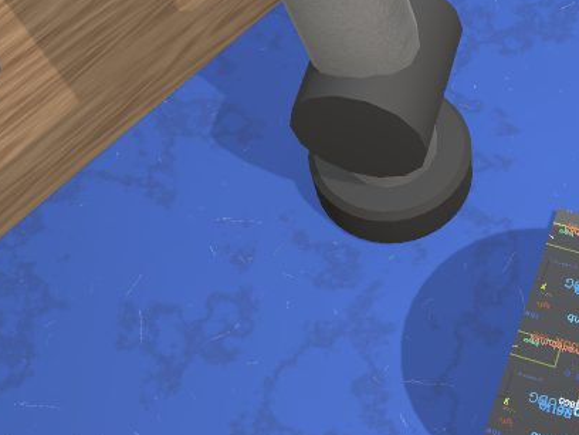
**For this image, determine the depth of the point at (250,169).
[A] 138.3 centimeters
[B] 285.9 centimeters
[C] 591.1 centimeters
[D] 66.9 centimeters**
D

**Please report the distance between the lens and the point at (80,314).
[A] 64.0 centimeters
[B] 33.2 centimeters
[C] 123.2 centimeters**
A

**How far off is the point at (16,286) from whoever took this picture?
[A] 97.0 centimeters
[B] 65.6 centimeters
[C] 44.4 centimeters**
B

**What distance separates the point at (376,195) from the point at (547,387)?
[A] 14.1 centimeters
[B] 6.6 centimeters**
A

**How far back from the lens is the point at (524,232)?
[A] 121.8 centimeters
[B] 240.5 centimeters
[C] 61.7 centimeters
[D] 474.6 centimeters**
C

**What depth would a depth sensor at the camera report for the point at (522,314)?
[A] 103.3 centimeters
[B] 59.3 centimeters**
B

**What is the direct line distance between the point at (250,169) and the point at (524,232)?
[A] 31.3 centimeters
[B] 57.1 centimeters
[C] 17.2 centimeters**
C

